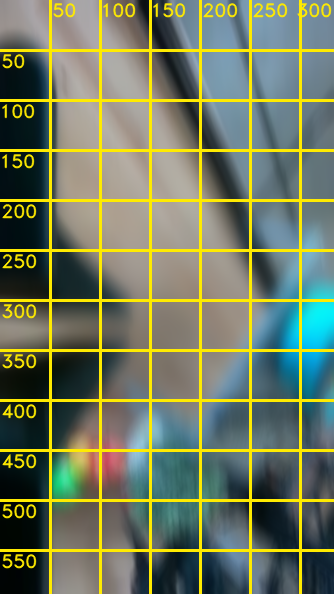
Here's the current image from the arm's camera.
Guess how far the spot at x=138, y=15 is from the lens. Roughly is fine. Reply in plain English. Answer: 30 centimetres.
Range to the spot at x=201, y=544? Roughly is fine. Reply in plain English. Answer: The spot at x=201, y=544 sits about 42 centimetres away.
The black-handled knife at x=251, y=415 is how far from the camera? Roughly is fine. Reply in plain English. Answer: About 38 centimetres.
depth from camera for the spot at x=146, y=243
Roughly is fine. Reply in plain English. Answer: I'd estimate 38 centimetres.
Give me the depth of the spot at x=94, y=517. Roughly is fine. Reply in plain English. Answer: Maybe 45 centimetres.
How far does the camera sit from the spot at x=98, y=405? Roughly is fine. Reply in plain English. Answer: Its depth is about 40 centimetres.
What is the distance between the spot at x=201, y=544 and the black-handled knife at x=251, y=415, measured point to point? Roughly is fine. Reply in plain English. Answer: ~21 centimetres
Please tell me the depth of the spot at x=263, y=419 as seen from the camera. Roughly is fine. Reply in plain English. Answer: Roughly 43 centimetres from the viewpoint.
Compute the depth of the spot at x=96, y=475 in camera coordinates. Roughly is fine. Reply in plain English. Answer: About 40 centimetres.
